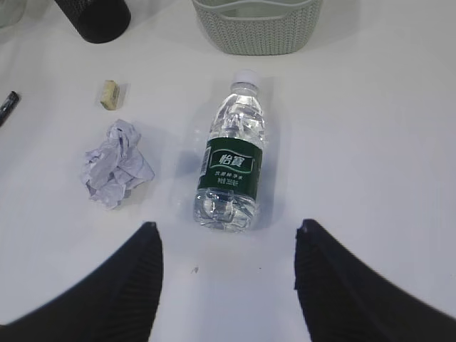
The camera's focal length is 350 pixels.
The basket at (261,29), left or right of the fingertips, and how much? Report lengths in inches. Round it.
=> 2 inches right
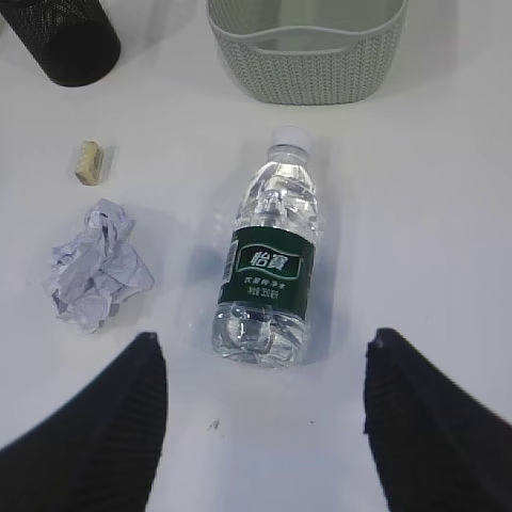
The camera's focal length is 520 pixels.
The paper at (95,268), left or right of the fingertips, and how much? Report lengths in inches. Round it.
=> 4 inches left
